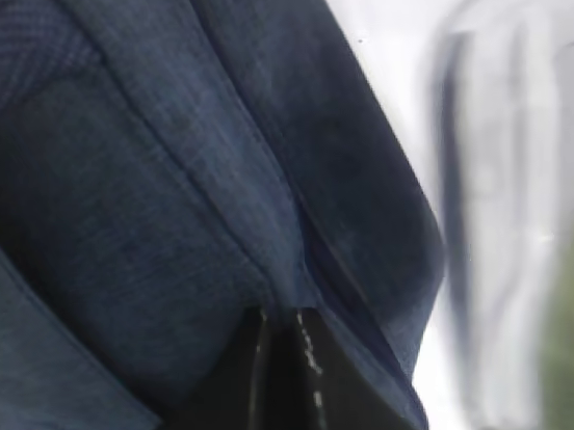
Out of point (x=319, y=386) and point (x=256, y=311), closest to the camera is point (x=319, y=386).
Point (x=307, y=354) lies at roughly 94 millimetres from the camera.
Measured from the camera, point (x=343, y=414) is 76 millimetres away.
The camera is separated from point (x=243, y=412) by 75 millimetres.
